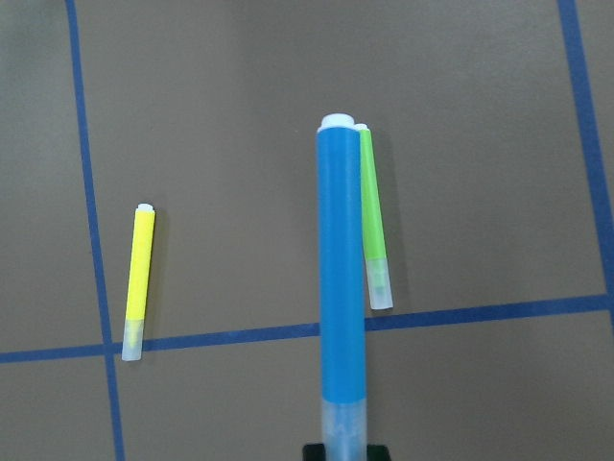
Which of the point at (311, 350) and the point at (70, 272) is the camera farther from?
the point at (70, 272)
